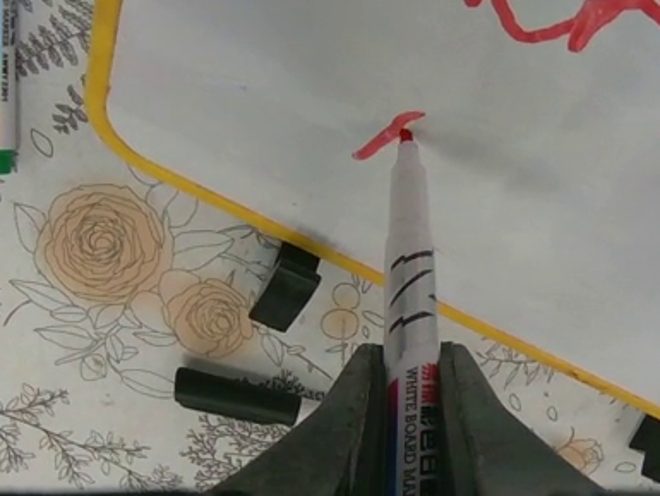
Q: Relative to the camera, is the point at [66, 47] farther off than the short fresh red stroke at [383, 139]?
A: yep
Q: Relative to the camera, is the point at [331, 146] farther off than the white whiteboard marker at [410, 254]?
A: yep
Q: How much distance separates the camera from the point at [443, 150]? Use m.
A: It's 0.18m away.
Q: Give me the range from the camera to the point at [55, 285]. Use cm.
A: It's roughly 25cm from the lens.
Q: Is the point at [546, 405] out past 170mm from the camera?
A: yep
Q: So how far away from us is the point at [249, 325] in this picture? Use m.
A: 0.25m from the camera.
